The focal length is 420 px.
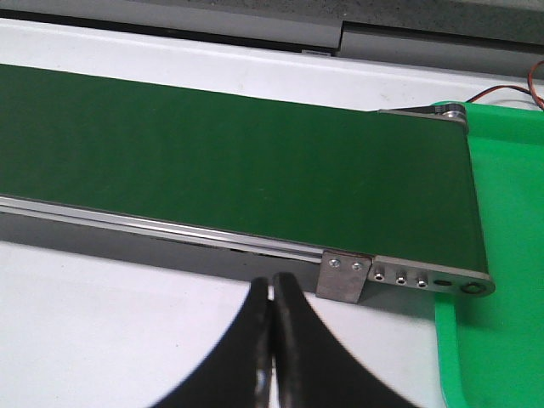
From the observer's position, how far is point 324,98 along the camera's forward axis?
0.492 meters

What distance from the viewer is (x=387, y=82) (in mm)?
510

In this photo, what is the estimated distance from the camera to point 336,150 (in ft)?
1.139

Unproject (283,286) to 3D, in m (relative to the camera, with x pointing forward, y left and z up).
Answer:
(0.104, -0.004, -0.023)

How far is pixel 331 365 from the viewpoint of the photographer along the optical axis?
7.1 centimetres

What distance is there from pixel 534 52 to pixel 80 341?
1.834ft

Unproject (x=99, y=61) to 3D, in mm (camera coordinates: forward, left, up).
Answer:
(533, 215, 167)

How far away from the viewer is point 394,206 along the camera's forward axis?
31.1 cm

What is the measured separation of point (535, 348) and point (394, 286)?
10.7 centimetres

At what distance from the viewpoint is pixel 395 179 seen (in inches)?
12.91

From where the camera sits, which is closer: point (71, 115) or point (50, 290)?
point (50, 290)

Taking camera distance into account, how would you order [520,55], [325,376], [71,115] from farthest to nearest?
[520,55], [71,115], [325,376]

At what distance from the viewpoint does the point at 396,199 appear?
316 mm

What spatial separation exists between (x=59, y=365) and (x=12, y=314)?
60 millimetres

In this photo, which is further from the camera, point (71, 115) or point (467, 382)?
point (71, 115)

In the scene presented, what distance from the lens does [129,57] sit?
538 millimetres

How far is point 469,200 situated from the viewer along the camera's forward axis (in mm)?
317

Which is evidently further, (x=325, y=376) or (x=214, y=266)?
(x=214, y=266)

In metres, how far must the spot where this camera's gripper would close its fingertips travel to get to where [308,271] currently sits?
0.203

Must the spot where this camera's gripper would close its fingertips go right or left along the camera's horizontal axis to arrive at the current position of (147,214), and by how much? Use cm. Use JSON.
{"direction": "left", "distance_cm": 9.1}

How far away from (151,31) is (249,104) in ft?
0.898

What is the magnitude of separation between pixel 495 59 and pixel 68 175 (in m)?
0.488

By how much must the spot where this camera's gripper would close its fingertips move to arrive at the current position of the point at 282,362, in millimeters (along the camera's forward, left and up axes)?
(-30, 0, -3)

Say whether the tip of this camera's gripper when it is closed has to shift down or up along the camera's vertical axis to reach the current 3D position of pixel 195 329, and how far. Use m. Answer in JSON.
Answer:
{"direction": "down", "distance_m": 0.072}

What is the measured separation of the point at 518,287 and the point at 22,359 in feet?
1.275

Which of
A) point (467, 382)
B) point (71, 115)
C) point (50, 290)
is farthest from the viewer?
point (71, 115)

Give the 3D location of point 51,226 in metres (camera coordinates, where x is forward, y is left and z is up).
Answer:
(0.360, 0.186, -0.028)
